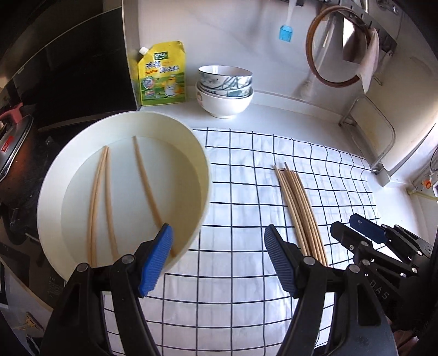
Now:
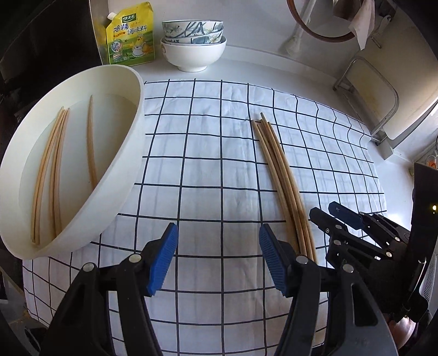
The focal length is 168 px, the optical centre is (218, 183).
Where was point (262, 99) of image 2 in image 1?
[284, 149]
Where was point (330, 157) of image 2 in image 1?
[336, 195]
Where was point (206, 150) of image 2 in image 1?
[247, 197]
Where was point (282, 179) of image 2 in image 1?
[301, 216]
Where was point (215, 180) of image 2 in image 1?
[256, 221]
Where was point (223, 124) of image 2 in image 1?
[257, 174]
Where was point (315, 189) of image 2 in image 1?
[325, 223]
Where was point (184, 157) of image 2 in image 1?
[231, 203]
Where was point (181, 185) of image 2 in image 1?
[232, 226]
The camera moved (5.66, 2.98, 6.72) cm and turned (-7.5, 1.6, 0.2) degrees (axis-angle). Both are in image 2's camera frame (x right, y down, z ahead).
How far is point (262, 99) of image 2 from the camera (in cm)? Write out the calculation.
In image 1: (284, 149)
Lens distortion: too large to triangulate
Depth by eye ≈ 26.4 cm
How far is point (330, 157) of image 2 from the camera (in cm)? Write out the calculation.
In image 1: (336, 195)
Lens distortion: too large to triangulate
Depth by eye ≈ 24.6 cm
